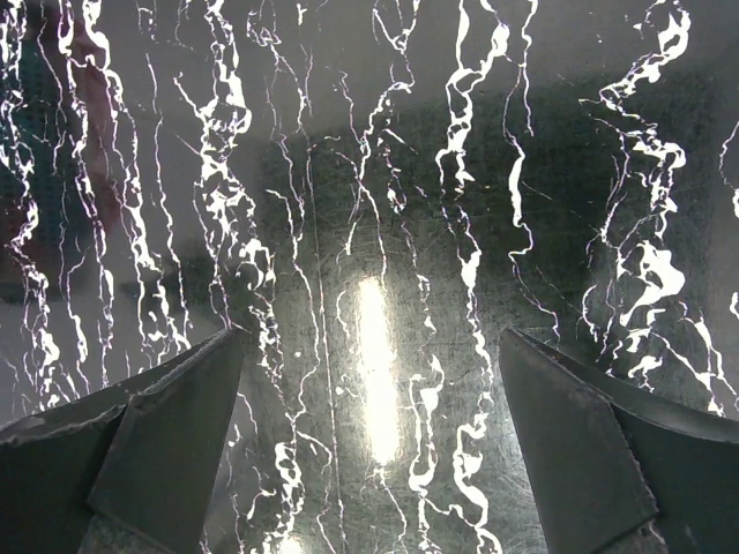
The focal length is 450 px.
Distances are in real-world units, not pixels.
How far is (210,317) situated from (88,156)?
0.692 ft

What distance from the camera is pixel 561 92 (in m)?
0.30

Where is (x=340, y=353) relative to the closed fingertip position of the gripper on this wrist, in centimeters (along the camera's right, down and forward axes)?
(-2.7, 4.2, 23.9)

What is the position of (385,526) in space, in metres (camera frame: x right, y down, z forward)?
(0.010, 0.216, 0.397)

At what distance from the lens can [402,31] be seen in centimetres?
33.4

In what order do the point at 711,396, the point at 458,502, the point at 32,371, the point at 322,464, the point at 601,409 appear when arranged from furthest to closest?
the point at 32,371, the point at 322,464, the point at 458,502, the point at 711,396, the point at 601,409

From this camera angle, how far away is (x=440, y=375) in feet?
1.18

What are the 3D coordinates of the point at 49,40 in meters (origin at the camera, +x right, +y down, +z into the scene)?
(-0.326, -0.242, 0.449)

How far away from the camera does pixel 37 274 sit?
502 mm

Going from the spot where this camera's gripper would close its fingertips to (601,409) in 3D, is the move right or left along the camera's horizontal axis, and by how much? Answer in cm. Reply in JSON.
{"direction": "right", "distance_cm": 4.4}

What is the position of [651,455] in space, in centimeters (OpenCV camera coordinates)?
(4.3, 2.7, 6.9)

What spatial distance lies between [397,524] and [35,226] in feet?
1.61

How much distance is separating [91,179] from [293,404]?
30.7 centimetres

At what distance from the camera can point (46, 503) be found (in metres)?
0.06

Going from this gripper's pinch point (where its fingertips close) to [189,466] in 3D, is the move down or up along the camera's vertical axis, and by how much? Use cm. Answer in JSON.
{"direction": "down", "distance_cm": 2.5}

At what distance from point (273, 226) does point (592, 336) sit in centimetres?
26.8

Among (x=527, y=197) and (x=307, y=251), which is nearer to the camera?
(x=527, y=197)

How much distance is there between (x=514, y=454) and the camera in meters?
0.35

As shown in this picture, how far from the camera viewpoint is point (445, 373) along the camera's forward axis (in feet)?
1.18

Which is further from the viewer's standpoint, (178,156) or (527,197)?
(178,156)

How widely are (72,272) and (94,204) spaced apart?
0.08m

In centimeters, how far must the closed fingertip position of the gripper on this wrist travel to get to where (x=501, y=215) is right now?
21.4

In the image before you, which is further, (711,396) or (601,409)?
(711,396)

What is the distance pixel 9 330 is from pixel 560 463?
641 millimetres

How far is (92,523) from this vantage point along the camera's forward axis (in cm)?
7.2

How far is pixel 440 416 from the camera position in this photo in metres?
0.36

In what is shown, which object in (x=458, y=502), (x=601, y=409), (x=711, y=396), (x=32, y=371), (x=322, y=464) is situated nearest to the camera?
(x=601, y=409)
